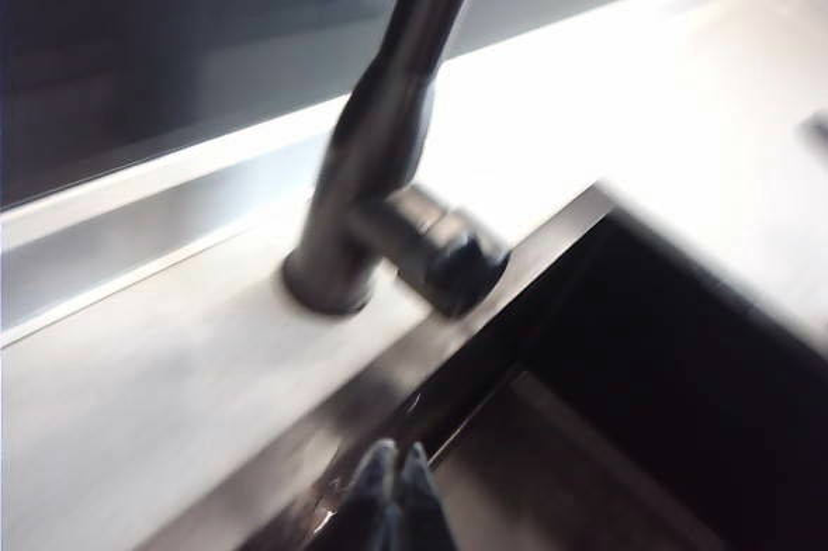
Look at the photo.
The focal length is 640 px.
[request] How far is the faucet at (401, 114) from the end effector fingertips?
1) 0.09 metres 2) 0.17 metres
[reply] 2
